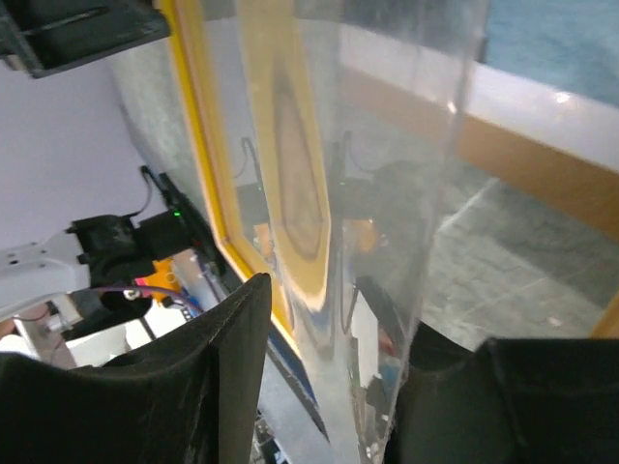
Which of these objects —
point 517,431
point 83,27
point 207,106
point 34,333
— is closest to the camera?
point 517,431

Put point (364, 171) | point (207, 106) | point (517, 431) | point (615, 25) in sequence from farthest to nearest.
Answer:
1. point (207, 106)
2. point (364, 171)
3. point (615, 25)
4. point (517, 431)

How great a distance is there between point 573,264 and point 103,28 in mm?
287

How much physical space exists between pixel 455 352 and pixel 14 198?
846mm

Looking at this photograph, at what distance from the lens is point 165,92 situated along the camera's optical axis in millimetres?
451

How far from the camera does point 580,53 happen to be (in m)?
0.09

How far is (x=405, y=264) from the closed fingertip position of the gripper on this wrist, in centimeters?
5.9

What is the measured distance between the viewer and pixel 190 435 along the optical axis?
0.07m

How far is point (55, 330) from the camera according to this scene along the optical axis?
1003mm

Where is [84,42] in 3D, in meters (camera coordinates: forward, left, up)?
(0.264, 0.139, 0.118)

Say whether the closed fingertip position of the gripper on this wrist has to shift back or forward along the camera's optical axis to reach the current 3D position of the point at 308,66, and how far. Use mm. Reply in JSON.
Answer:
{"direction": "forward", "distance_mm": 38}

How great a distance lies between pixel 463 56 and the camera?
4.65 inches

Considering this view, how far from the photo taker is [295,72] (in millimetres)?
200

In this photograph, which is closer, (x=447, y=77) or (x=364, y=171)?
(x=447, y=77)

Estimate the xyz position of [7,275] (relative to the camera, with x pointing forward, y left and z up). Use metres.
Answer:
(0.476, 0.334, -0.049)

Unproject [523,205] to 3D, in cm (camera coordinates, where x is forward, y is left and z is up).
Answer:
(12.8, -6.7, 0.8)

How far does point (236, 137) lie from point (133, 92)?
36.7 centimetres

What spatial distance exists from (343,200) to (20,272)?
0.45m

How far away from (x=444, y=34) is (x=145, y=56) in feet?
1.39

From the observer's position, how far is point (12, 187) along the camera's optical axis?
2.363ft

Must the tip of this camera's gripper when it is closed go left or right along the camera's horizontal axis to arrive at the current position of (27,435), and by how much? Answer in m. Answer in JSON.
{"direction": "left", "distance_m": 0.025}

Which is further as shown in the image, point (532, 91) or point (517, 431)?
point (532, 91)

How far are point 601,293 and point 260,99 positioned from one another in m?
0.20

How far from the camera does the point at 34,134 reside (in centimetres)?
69.5

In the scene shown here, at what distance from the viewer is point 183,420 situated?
6.2cm

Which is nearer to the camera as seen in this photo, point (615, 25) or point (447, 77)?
point (615, 25)

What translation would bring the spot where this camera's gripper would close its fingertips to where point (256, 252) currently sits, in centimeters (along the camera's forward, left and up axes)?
(24.0, 5.0, -0.1)
